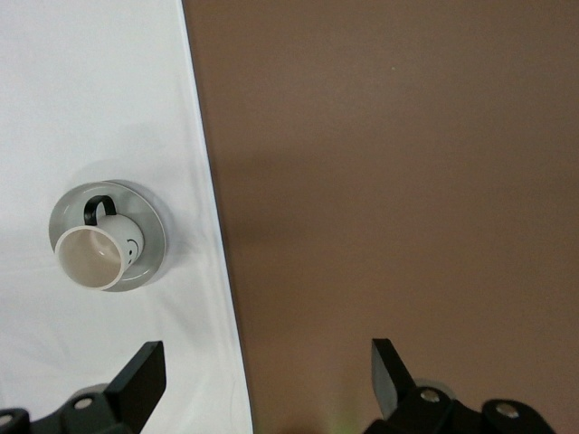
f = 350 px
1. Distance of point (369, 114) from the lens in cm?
51.1 centimetres
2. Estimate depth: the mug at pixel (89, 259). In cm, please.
53.4 centimetres
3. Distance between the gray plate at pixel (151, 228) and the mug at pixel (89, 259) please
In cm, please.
10.2 centimetres
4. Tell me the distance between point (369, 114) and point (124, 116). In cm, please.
36.2 centimetres
